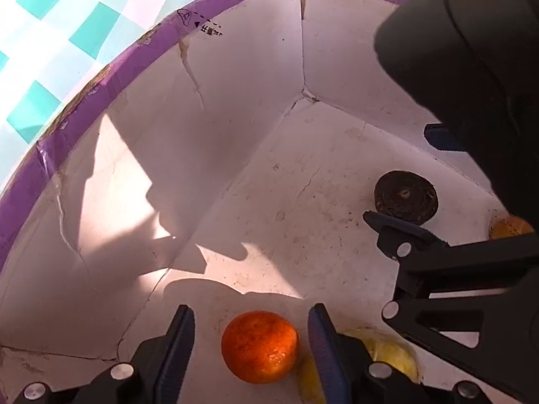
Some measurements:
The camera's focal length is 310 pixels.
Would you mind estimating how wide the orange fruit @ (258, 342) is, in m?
approximately 0.036 meters
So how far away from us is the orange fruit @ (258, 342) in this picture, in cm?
approximately 13.4 centimeters
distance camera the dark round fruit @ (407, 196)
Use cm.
approximately 16.2 centimeters
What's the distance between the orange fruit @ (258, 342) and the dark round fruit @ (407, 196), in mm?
approximately 116 millimeters
